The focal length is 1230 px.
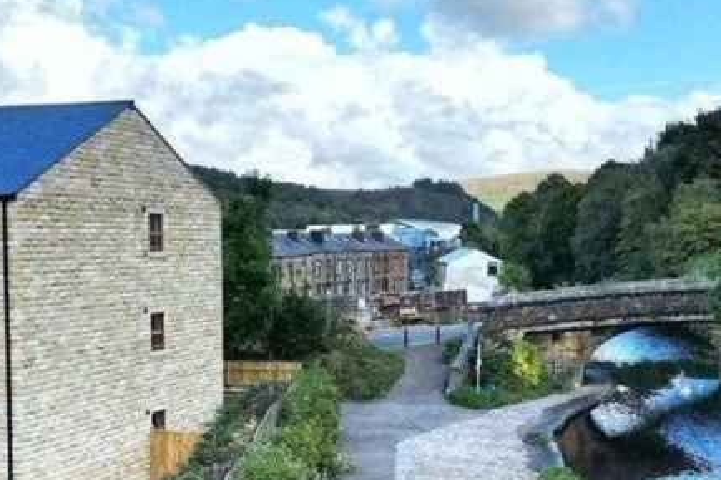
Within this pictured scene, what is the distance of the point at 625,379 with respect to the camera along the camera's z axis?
5540 centimetres

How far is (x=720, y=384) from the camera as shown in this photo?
5366cm

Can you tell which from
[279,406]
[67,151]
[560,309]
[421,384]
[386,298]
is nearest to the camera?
[67,151]

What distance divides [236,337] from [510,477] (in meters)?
11.9

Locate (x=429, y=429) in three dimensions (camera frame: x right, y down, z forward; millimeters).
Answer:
(1813, 5003, 32407)

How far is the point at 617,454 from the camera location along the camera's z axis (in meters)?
35.2

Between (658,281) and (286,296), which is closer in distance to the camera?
(286,296)

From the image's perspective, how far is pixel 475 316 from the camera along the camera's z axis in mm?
46727

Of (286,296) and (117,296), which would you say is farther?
(286,296)

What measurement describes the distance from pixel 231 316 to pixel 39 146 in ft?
45.7

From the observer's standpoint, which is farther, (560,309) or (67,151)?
(560,309)

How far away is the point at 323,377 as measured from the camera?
29.7 m

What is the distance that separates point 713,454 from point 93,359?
20054 mm

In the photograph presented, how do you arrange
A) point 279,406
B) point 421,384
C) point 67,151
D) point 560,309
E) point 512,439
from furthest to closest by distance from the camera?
1. point 560,309
2. point 421,384
3. point 512,439
4. point 279,406
5. point 67,151

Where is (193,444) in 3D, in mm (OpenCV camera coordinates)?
(-3361, 4111, 24437)

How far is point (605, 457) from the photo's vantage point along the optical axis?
3449 centimetres

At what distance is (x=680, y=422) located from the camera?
42180 millimetres

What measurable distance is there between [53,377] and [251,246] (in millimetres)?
13938

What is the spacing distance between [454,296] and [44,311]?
156ft

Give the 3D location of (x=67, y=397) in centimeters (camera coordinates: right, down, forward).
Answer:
(-521, 280, 2151)

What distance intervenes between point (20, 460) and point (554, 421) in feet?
66.2

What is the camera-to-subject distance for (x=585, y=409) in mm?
41920

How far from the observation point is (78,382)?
22.0 m
